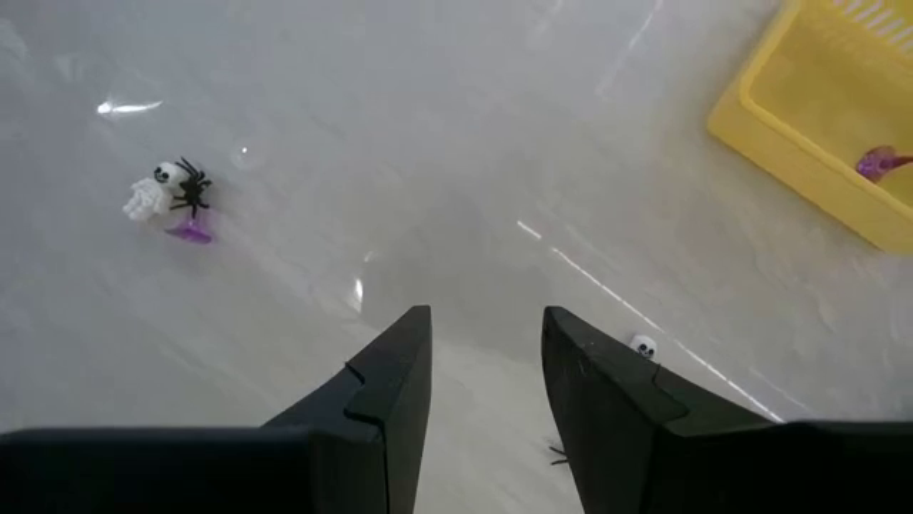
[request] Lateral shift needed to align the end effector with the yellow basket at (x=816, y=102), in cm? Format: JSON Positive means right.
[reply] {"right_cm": 18.5}
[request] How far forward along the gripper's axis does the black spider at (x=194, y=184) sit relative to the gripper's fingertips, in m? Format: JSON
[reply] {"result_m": 0.144}
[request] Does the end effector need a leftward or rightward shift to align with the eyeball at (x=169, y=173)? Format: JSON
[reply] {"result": "left"}
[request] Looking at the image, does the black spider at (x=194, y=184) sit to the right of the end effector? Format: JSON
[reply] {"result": false}
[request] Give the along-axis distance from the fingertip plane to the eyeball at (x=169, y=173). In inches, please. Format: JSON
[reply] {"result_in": 5.6}
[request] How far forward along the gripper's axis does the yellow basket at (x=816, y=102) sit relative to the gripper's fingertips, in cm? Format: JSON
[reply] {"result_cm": 16.7}
